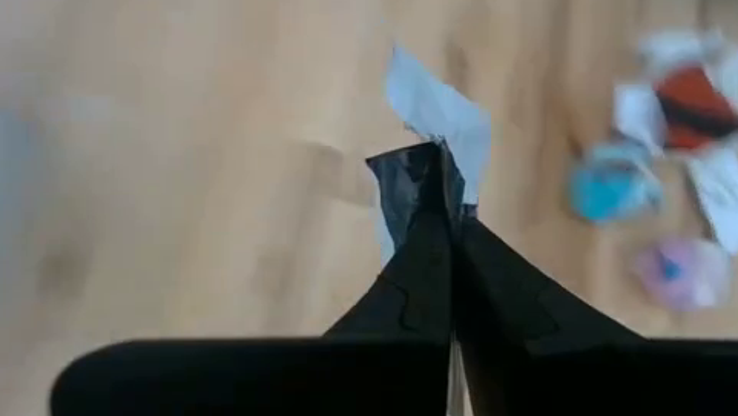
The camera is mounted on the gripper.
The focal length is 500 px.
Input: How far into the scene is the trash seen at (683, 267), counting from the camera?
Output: About 30.7 centimetres
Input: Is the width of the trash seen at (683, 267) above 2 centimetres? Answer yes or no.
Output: Yes
